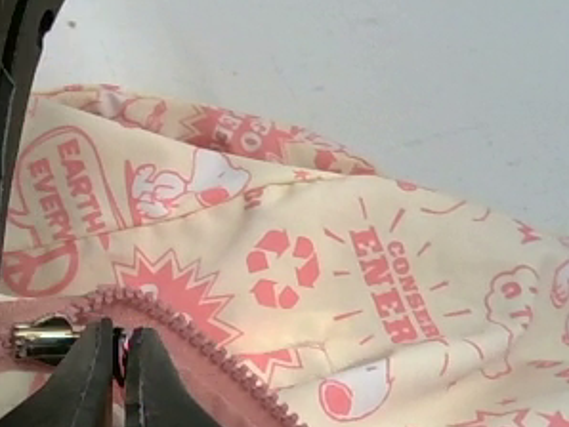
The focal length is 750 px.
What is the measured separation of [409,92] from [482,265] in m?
0.211

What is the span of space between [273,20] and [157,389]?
429 millimetres

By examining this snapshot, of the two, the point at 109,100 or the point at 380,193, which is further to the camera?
the point at 109,100

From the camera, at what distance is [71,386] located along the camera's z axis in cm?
10.3

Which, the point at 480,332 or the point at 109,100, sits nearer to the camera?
the point at 480,332

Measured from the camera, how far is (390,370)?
0.256 metres

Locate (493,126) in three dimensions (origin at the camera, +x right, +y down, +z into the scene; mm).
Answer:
(126, -53, 492)

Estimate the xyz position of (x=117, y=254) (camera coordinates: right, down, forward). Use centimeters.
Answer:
(-6.5, 1.6, 28.7)

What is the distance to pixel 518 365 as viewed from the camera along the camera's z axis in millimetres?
289

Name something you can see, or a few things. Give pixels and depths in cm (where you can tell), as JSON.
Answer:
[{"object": "pink zipper teeth", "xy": [273, 406]}, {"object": "metal slider", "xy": [41, 338], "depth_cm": 15.0}]

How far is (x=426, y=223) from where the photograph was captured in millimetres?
307

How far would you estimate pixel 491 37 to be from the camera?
565mm

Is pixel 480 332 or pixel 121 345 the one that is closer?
pixel 121 345

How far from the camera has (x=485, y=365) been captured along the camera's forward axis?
0.277 metres

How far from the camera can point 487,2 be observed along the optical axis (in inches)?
23.44

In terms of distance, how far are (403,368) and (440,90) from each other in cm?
28.2

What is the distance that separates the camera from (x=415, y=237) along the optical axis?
30.4cm
